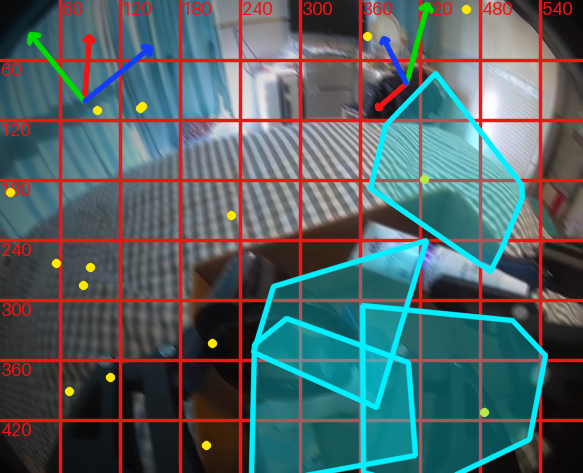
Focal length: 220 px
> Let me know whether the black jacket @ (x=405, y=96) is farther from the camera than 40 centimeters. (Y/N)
Y.
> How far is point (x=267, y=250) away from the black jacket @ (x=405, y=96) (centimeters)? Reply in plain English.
My estimate is 119.7 centimeters.
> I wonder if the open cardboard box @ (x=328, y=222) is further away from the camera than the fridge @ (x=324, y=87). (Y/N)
N.
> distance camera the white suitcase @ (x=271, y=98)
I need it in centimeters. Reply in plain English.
It's roughly 132.0 centimeters from the lens.
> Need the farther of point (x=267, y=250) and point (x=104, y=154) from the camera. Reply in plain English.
Point (x=104, y=154) is deeper.
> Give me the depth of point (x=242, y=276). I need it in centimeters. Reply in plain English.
Roughly 8.7 centimeters from the viewpoint.
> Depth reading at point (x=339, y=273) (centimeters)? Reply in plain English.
Maybe 18.6 centimeters.
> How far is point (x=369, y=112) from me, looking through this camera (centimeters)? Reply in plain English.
Looks like 94.0 centimeters.
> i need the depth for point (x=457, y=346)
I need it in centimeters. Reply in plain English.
Roughly 16.1 centimeters from the viewpoint.
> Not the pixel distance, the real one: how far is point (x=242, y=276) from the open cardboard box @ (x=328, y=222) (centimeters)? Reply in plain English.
The distance is about 7.8 centimeters.
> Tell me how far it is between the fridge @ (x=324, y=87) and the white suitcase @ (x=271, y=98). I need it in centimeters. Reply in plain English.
About 42.1 centimeters apart.
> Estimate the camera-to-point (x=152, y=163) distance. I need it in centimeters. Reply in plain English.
About 38.1 centimeters from the camera.
